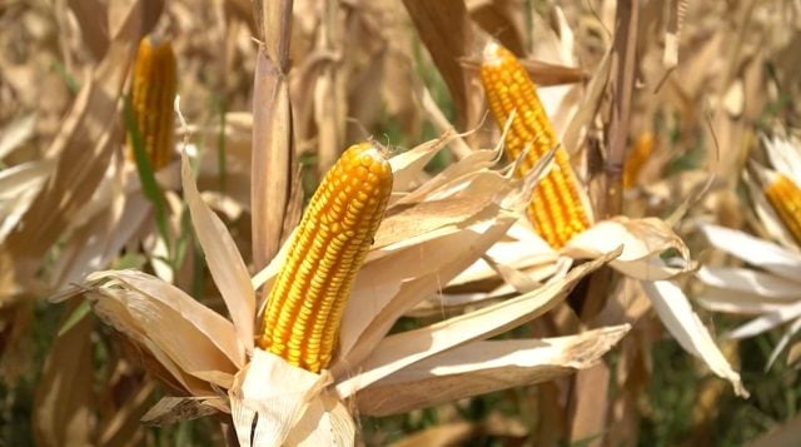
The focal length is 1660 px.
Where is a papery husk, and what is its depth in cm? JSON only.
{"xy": [458, 331], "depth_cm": 112.4}
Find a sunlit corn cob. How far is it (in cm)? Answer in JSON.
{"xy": [326, 258], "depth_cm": 103.4}
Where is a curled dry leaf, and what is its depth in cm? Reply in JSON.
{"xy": [484, 369], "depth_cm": 111.8}
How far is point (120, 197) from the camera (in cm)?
145.7
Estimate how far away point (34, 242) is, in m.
1.324
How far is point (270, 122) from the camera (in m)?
1.101
